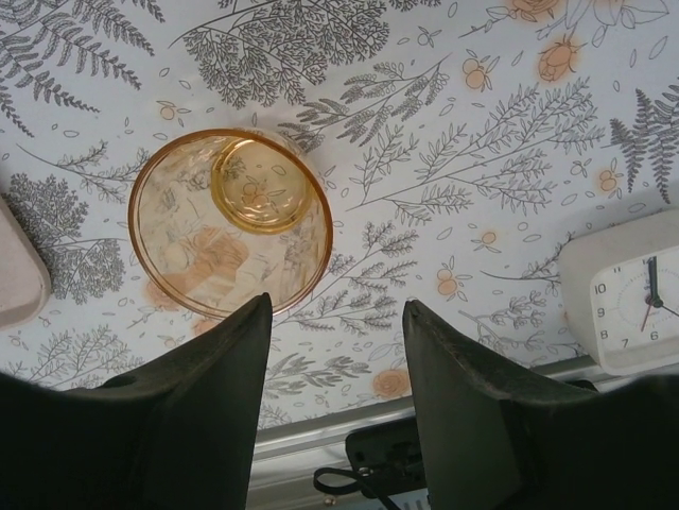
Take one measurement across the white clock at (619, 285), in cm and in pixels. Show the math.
Physical size ≈ 9.7 cm
Opposite edges: (619, 224), (619, 375)
Size in the image = 375 - 224 = 151 px
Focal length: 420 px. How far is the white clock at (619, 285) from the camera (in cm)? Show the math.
Distance from the camera = focal length · physical size / size in the image = 420 · 9.7 / 151 = 27.0 cm
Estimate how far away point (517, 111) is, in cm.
23.9
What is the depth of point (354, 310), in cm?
29.0
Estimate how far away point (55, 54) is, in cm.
22.4
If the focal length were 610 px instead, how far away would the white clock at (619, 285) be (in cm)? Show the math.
Distance from the camera = focal length · physical size / size in the image = 610 · 9.7 / 151 = 39.2 cm
